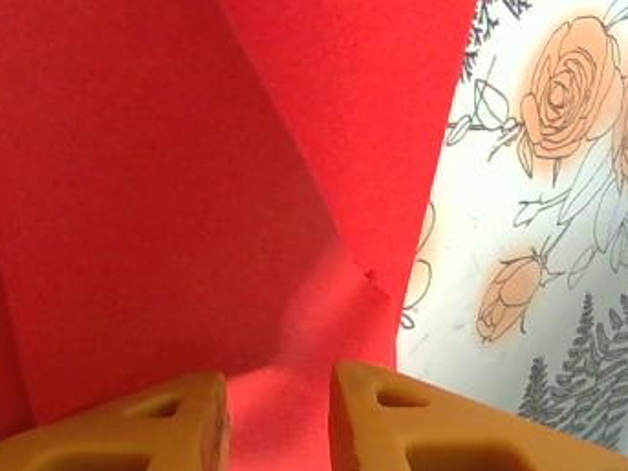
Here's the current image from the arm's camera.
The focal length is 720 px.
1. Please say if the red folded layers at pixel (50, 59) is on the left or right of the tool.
left
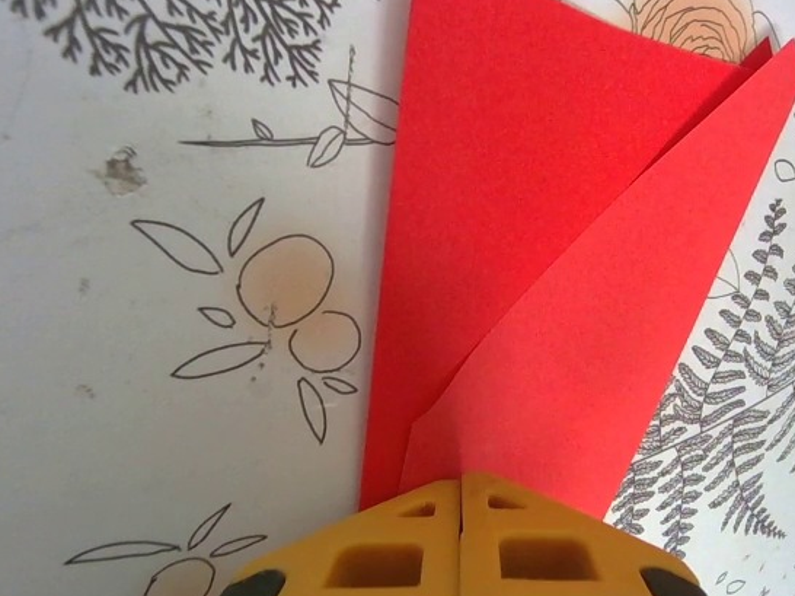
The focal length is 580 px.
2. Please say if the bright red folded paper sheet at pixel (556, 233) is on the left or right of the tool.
right
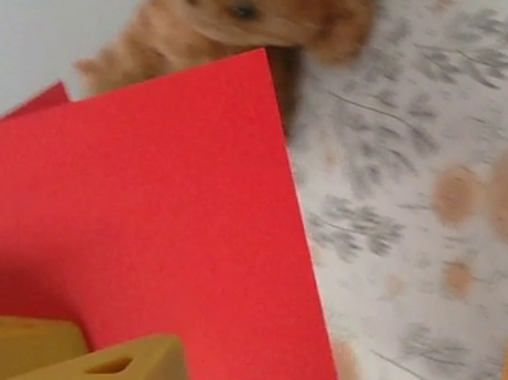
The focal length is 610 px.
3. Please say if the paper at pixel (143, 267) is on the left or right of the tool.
left
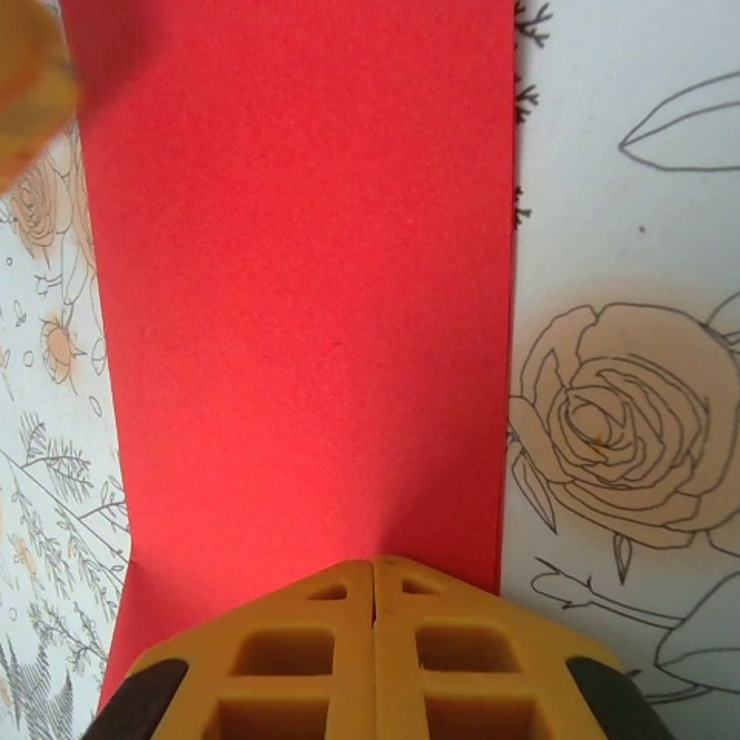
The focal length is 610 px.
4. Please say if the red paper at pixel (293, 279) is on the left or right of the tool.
left
